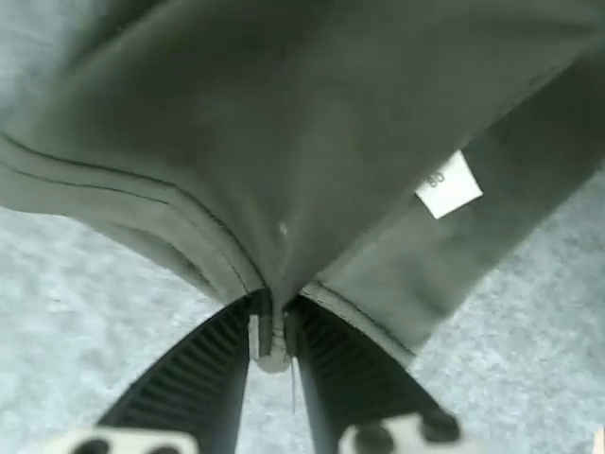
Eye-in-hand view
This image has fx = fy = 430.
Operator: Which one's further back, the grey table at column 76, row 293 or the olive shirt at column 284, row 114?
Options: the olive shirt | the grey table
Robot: the grey table
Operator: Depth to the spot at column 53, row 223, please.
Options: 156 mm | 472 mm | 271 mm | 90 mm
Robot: 156 mm
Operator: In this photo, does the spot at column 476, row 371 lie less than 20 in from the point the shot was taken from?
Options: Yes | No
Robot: Yes
